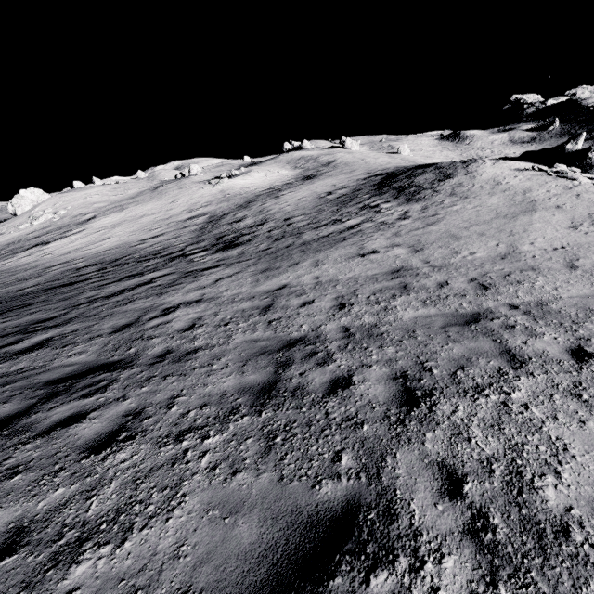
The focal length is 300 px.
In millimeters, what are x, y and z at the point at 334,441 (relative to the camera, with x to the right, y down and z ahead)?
(449, 1724, 3547)

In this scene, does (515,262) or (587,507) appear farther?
(515,262)

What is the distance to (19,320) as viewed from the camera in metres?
10.3

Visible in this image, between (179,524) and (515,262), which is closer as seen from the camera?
(179,524)

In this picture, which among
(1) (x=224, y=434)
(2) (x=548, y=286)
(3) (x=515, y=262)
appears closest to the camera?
(1) (x=224, y=434)

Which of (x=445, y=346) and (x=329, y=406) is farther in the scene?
(x=445, y=346)

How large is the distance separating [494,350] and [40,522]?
6.53 meters

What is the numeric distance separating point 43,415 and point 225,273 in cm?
873

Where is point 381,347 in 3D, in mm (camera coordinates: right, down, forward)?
(1662, 990, 5812)

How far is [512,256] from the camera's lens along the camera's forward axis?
10.4 m

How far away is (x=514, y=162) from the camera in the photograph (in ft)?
78.9

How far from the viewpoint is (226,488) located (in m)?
3.07

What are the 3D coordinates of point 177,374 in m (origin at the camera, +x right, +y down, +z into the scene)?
(-2.25, 1.46, 5.59)

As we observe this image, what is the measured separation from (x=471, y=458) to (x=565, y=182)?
22.8 metres

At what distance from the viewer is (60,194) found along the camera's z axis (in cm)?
4394

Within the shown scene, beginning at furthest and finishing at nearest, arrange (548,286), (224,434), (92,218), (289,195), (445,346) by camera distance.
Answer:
1. (92,218)
2. (289,195)
3. (548,286)
4. (445,346)
5. (224,434)

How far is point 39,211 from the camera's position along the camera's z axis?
39719mm

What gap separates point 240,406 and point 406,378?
8.51ft

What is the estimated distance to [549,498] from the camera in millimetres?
2688

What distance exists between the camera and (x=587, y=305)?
22.5ft

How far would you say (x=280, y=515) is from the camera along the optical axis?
2727 mm

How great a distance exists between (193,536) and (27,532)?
1.61 meters

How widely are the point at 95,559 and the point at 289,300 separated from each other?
7.06 metres
